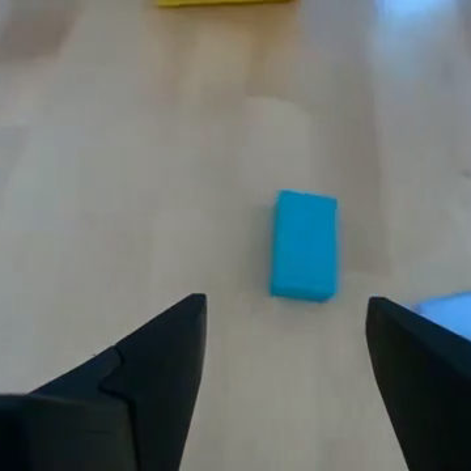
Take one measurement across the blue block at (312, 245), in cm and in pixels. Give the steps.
Actual size ≈ 3.6 cm
Endpoints: (274, 244), (336, 247)
Size in pixels = √((336 - 274)² + (247 - 244)²) = 62 px
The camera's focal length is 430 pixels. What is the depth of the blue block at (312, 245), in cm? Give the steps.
Distance from the camera = focal length × actual size / size in pixels = 430 × 3.6 / 62 = 25.0 cm
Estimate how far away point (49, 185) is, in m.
0.251
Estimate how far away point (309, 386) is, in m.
0.215
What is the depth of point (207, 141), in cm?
28.2
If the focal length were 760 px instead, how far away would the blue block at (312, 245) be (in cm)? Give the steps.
Distance from the camera = focal length × actual size / size in pixels = 760 × 3.6 / 62 = 44.1 cm
